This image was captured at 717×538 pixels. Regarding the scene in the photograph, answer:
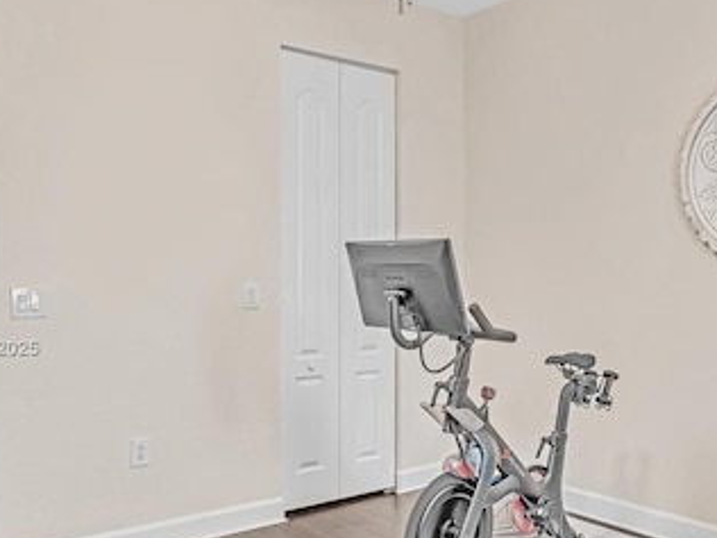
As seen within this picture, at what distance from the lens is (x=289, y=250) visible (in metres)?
4.17

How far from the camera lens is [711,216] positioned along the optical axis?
325 centimetres

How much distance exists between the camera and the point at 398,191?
4555 millimetres

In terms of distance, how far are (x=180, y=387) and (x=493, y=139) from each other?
2.18m

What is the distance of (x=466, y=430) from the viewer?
2738 millimetres

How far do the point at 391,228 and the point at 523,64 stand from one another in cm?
114

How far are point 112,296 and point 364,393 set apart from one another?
4.78 feet

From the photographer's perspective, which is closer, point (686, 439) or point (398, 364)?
point (686, 439)

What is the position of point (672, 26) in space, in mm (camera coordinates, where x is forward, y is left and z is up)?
(3497, -1408, 1082)

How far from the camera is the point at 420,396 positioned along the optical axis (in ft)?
15.1

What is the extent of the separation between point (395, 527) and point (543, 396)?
1.06m

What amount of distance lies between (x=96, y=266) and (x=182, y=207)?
462mm

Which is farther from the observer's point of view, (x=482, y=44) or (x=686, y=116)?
(x=482, y=44)

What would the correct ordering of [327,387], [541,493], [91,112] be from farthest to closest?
1. [327,387]
2. [91,112]
3. [541,493]

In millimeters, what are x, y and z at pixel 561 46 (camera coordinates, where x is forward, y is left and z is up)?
(4090, -1052, 1134)

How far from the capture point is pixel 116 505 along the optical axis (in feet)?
11.7

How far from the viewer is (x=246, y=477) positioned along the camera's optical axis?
389 cm

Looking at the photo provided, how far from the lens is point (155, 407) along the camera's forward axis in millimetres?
3687

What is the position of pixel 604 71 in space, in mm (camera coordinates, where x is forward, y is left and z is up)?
(3834, -1204, 956)

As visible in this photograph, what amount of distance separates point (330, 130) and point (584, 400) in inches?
81.1

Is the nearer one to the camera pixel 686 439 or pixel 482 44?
pixel 686 439

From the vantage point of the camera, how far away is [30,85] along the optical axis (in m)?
3.48

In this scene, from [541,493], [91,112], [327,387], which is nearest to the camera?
[541,493]
